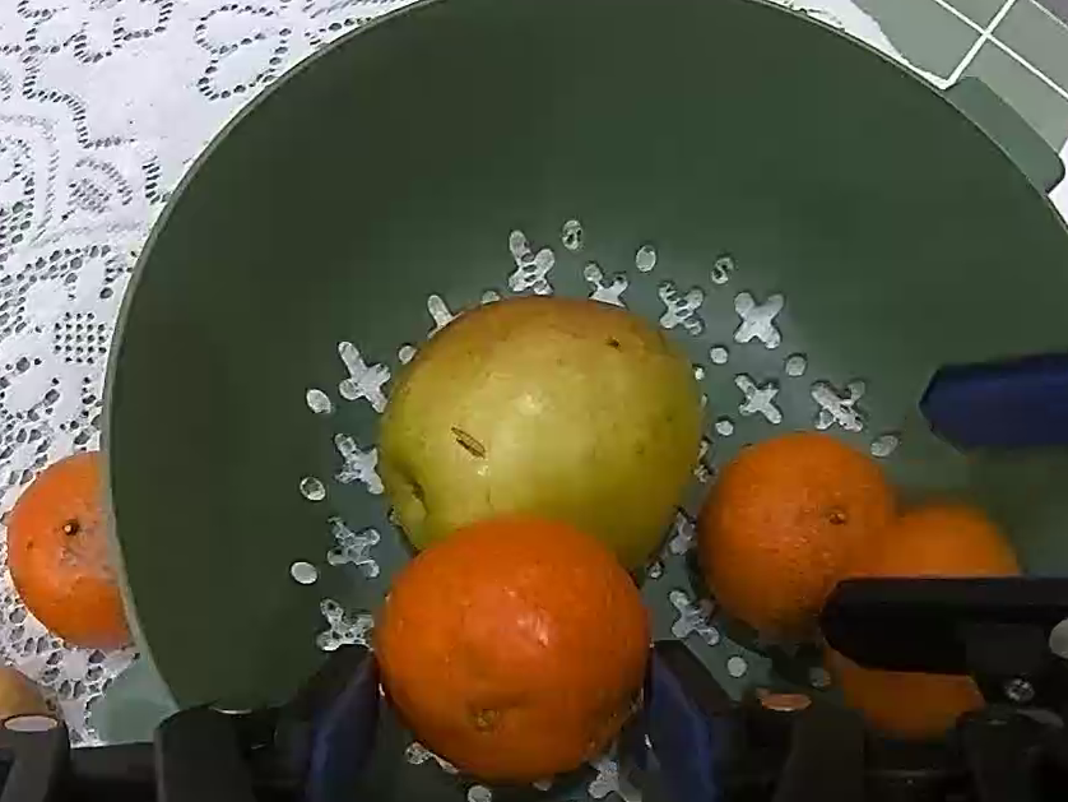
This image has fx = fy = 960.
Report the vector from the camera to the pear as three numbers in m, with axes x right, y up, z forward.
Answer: (0.004, 0.004, 0.176)
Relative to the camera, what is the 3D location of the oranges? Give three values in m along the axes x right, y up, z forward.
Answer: (-0.001, -0.030, 0.136)
